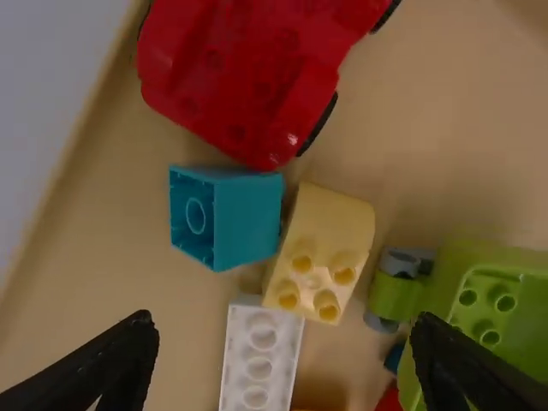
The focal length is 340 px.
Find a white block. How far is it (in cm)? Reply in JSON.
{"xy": [261, 354], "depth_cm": 15.0}
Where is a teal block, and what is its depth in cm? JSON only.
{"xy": [227, 217], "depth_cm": 11.1}
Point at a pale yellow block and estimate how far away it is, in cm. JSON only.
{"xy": [318, 252], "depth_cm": 12.6}
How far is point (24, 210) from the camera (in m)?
0.14
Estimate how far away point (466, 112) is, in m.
0.13
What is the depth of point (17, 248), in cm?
14.4
